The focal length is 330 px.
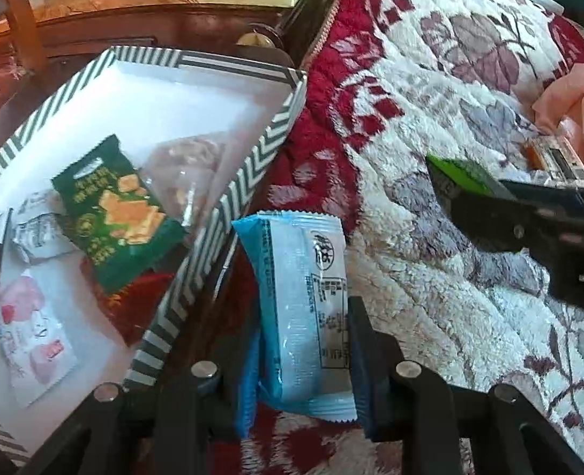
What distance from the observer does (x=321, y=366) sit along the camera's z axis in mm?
97

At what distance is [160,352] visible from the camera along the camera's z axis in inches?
5.76

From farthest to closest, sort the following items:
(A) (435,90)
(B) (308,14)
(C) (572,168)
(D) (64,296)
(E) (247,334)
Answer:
(B) (308,14) → (A) (435,90) → (C) (572,168) → (D) (64,296) → (E) (247,334)

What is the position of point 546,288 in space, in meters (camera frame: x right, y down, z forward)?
(0.202, 0.043, 0.203)

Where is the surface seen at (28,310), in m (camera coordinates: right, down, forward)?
(-0.158, 0.045, 0.147)

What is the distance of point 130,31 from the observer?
507mm

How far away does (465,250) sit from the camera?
207mm

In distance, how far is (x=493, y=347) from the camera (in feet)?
0.600

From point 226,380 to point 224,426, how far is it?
0.014m

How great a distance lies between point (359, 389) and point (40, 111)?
0.322 meters

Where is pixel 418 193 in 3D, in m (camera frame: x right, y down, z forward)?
(0.098, -0.034, 0.239)

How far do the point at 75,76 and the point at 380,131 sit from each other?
30.0 centimetres

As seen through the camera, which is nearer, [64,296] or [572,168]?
[64,296]

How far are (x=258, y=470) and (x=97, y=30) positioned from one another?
0.764 metres

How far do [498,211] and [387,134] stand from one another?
183mm

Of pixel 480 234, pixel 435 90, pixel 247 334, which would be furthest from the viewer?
pixel 435 90

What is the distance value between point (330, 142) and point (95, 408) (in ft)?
0.848

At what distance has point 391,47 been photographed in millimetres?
383

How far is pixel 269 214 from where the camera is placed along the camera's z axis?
0.121 meters

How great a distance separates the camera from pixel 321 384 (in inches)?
3.73

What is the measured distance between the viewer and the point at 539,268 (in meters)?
0.204

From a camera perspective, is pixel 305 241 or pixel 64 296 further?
pixel 64 296

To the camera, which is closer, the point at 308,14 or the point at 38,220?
the point at 38,220
